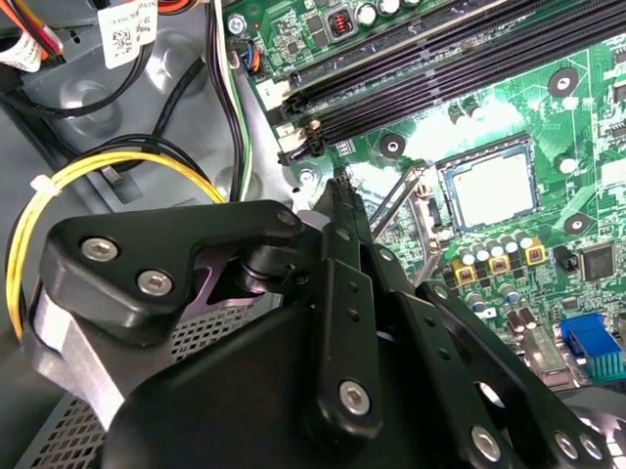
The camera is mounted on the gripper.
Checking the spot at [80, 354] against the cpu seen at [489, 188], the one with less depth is the spot at [80, 354].
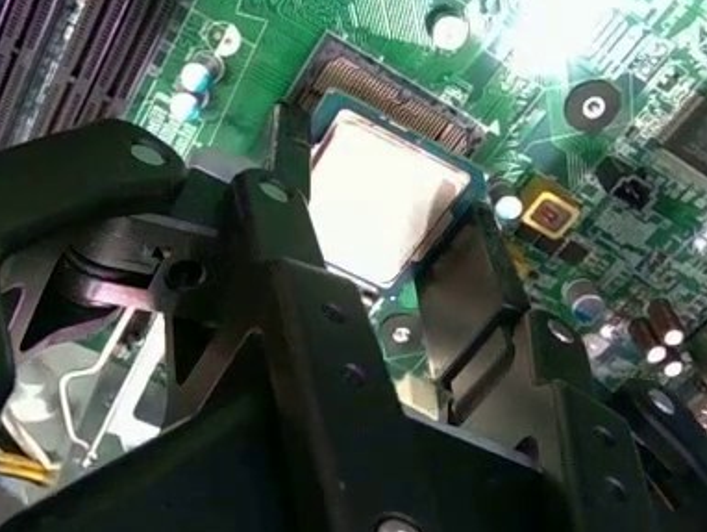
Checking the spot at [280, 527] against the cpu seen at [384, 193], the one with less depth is the spot at [280, 527].
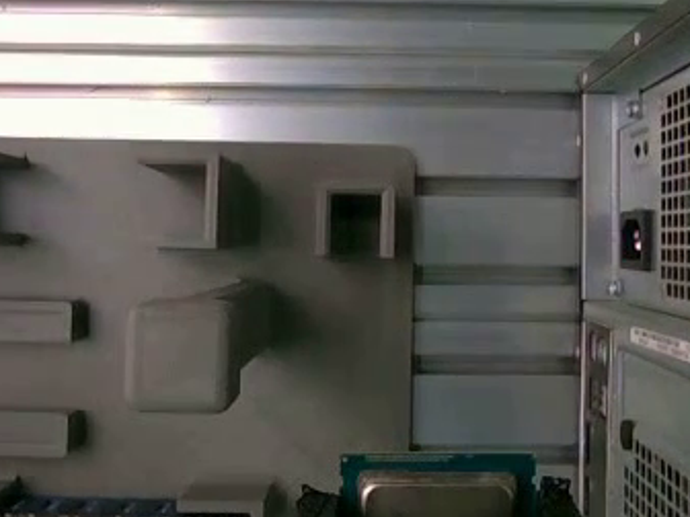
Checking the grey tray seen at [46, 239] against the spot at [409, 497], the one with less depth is the spot at [409, 497].
